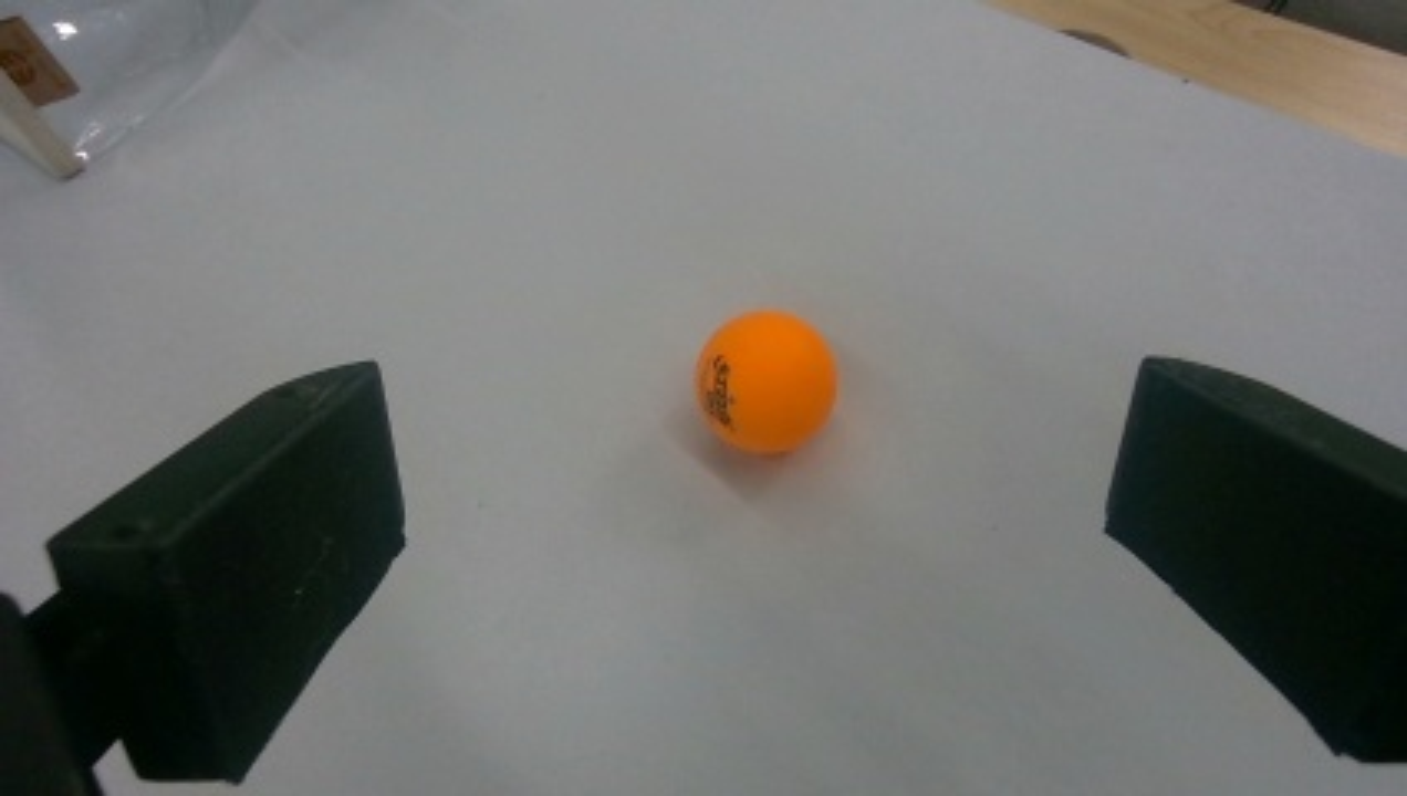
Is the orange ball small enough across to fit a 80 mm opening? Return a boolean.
True
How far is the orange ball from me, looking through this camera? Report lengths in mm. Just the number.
188
